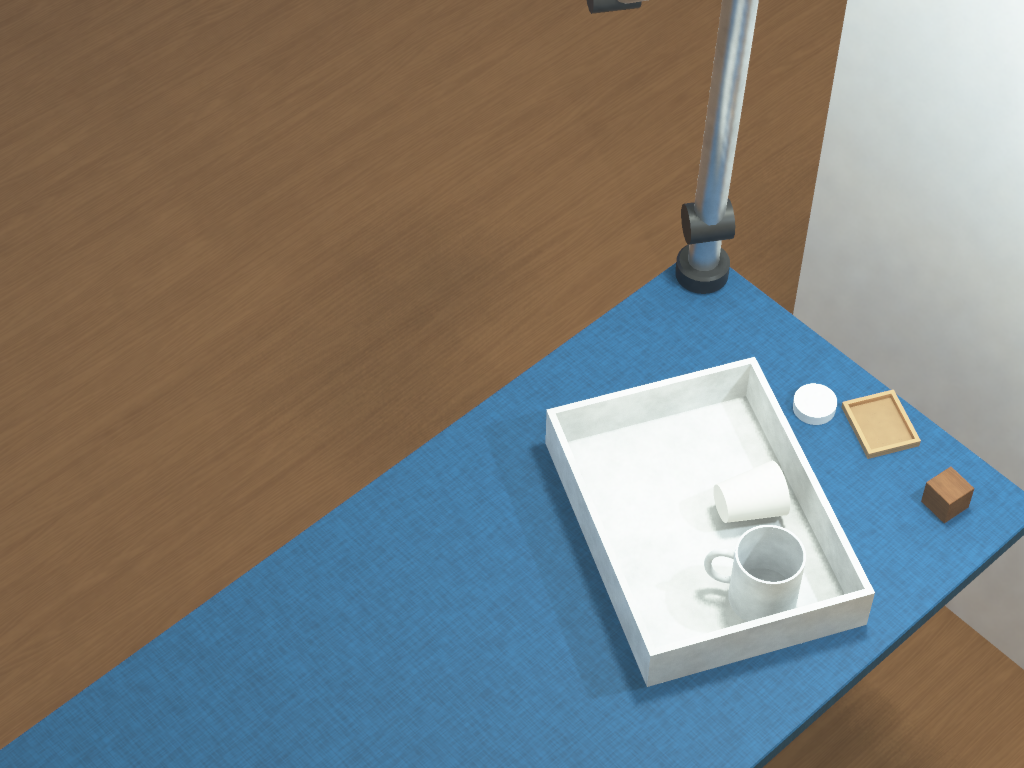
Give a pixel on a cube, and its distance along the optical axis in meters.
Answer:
(947, 494), 2.768 meters

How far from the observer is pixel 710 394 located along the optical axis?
289.0cm

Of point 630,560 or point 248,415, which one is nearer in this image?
point 630,560

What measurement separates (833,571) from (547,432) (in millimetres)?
424

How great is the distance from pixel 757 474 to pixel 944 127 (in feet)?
1.992

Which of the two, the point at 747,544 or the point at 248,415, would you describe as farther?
the point at 248,415

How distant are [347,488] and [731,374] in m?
1.138

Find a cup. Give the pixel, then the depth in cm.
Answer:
(753, 494), 273.9 cm

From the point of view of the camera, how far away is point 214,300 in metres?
4.091

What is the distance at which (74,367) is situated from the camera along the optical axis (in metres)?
3.986

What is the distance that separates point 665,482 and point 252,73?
6.529ft

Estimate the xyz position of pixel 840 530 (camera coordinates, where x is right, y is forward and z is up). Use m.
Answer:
(0.421, 2.694, -0.188)

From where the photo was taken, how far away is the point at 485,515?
2796mm

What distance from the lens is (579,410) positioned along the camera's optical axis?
2.821 m

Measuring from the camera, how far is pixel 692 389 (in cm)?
286.7

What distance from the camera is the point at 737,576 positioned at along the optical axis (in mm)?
2646

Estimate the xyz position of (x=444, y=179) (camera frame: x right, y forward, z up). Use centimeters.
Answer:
(-13.8, 429.7, 41.8)

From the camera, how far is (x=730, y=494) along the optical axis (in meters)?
2.739

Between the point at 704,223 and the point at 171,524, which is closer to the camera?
the point at 704,223
